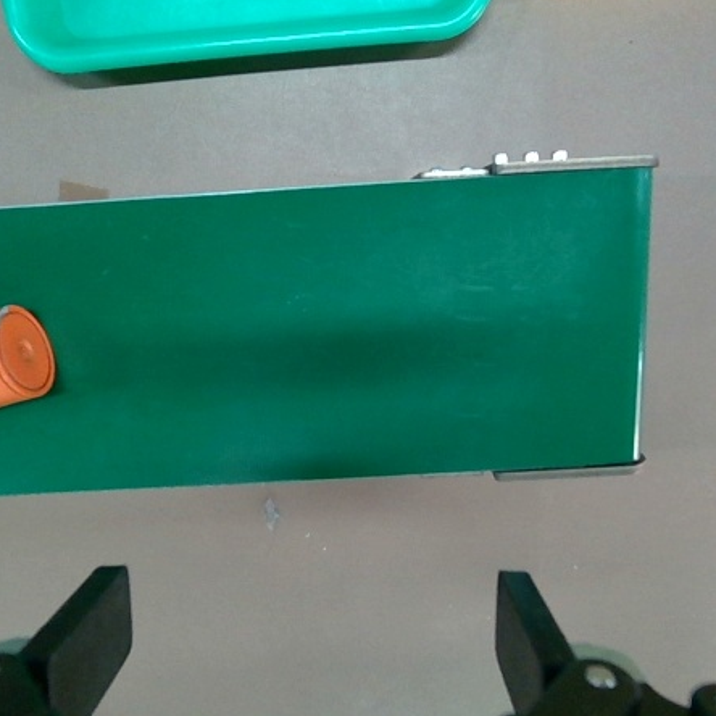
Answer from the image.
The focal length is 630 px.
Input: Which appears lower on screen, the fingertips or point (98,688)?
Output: point (98,688)
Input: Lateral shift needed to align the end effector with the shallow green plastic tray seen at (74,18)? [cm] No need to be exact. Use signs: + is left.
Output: 15
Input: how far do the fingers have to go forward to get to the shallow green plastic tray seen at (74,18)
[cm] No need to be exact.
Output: 21
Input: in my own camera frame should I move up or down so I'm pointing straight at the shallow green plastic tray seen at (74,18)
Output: up
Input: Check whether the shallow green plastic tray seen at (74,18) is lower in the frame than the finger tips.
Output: no
